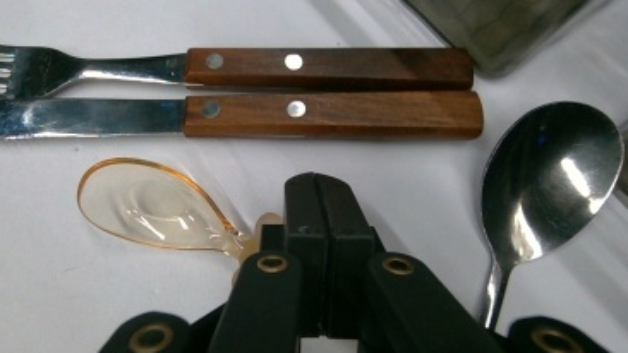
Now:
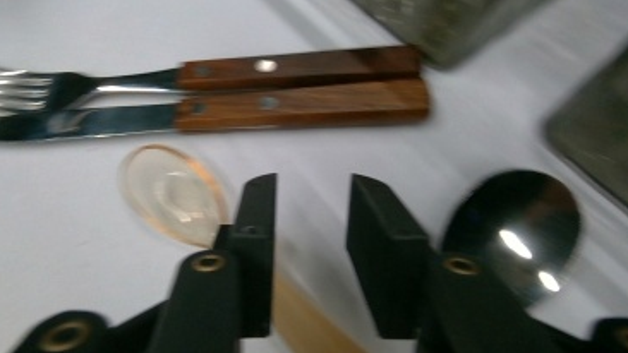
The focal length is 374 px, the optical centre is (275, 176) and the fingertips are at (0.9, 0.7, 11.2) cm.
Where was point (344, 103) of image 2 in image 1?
[384, 115]
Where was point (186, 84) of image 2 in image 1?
[195, 77]
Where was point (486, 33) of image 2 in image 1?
[544, 42]
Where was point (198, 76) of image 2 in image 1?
[209, 67]
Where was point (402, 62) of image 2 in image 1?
[452, 70]
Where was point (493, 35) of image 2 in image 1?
[549, 43]
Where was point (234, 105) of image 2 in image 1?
[255, 108]
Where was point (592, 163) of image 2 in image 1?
out of view
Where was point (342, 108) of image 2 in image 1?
[382, 122]
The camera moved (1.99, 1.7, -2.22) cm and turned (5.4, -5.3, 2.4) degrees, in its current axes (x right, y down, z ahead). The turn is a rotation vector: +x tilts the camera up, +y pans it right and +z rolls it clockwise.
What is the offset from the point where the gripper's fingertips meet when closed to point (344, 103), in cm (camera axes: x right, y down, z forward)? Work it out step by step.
Same point in image 1: (384, 115)
Lens distortion: small
With the camera's turn undone = (384, 115) rotated by (-5.4, 5.3, -2.4) degrees = (419, 144)
Parallax in x = 419 - 344 = 75 px
Pixels from centre = 419 - 275 = 144 px
Depth = (focal length * move right - pixels from centre * move ahead) / parallax = (374 * 1.99 - 144 * (-2.22)) / 75 = (744.26 - (-319.68)) / 75 = 1063.94 / 75 = 14.2 cm
Right of the camera = (x - centre x) * depth / focal length = (344 - 275) * 14.2 / 374 = 2.6 cm
Down from the camera = (y - centre y) * depth / focal length = (103 - 176) * 14.2 / 374 = -2.8 cm
From the fingertips = (right, down, depth) - fingertips = (2.6, -2.8, 14.2) - (0.9, 0.7, 11.2) = (1.7, -3.5, 3.0) cm
If I closed now, would that point be between the fingertips? no
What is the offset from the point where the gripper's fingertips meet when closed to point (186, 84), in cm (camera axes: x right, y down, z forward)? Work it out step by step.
Same point in image 1: (195, 77)
Lens distortion: small
With the camera's turn undone = (195, 77) rotated by (-5.4, 5.3, -2.4) degrees = (229, 118)
Parallax in x = 229 - 186 = 43 px
Pixels from centre = 229 - 275 = -46 px
Depth = (focal length * move right - pixels from centre * move ahead) / parallax = (374 * 1.99 - (-46) * (-2.22)) / 43 = (744.26 - 102.12) / 43 = 642.14 / 43 = 14.9 cm
Right of the camera = (x - centre x) * depth / focal length = (186 - 275) * 14.9 / 374 = -3.5 cm
Down from the camera = (y - centre y) * depth / focal length = (84 - 176) * 14.9 / 374 = -3.7 cm
From the fingertips = (right, down, depth) - fingertips = (-3.5, -3.7, 14.9) - (0.9, 0.7, 11.2) = (-4.4, -4.4, 3.7) cm
If I closed now, would that point be between the fingertips? no
